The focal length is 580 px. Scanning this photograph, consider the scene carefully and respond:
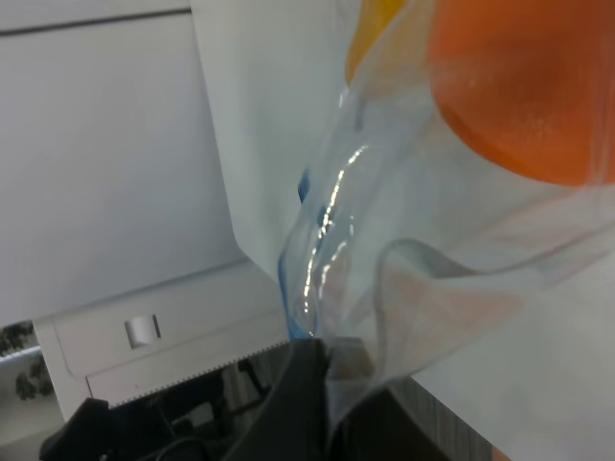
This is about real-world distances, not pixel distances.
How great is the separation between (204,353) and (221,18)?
3.249 feet

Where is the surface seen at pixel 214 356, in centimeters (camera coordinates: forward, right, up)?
(148.6, -24.0, -31.7)

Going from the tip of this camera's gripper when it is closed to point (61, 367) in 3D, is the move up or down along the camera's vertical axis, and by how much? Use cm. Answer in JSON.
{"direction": "down", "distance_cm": 27.4}

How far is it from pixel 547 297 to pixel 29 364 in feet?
14.588

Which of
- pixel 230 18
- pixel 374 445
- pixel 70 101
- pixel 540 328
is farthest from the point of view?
pixel 70 101

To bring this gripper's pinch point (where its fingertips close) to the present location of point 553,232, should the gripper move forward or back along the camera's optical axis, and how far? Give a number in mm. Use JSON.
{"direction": "forward", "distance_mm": 170}

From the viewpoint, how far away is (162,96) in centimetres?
80.5

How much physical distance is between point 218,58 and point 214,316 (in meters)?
0.857

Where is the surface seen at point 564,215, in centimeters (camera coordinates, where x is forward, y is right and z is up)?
(28.4, 12.2, 0.8)

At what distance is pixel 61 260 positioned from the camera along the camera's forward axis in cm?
83.3

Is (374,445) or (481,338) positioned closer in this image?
(374,445)

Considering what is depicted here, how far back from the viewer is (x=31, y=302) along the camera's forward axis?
2.748 feet

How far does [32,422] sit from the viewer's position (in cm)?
395.4

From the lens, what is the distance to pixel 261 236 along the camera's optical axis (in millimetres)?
739

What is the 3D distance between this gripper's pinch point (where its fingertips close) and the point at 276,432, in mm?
38

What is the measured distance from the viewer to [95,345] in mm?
1345

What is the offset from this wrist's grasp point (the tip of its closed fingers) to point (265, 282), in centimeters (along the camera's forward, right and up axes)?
(134.5, -11.2, -9.9)

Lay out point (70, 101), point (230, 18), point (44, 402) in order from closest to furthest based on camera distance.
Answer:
point (230, 18) → point (70, 101) → point (44, 402)

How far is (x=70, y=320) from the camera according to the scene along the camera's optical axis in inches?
51.42

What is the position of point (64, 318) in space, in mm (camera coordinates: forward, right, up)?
(1299, -538, -191)

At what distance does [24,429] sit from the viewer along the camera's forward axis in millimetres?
3923

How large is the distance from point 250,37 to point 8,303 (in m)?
0.521

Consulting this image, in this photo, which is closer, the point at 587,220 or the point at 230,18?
the point at 587,220

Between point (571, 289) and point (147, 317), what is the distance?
1202 mm

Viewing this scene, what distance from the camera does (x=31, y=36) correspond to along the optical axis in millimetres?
718

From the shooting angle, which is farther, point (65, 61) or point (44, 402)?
point (44, 402)

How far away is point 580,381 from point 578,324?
34mm
